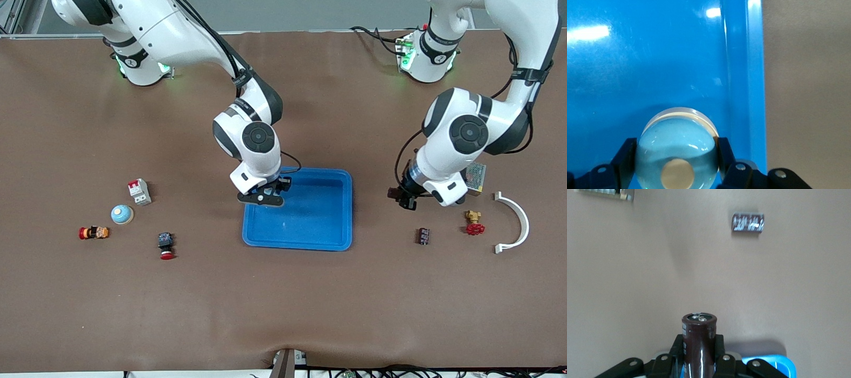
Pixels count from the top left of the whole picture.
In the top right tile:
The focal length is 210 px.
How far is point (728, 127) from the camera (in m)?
0.203
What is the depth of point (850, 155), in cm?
21.6
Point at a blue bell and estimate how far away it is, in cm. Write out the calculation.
Position in the image: (677, 156)
Edge pixels: (635, 153), (717, 153)
Size in the image = 717 - 635 = 82 px
True size ≈ 5.3 cm
Distance = focal length * true size / size in the image = 210 * 5.3 / 82 = 13.6 cm
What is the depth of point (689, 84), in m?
0.198
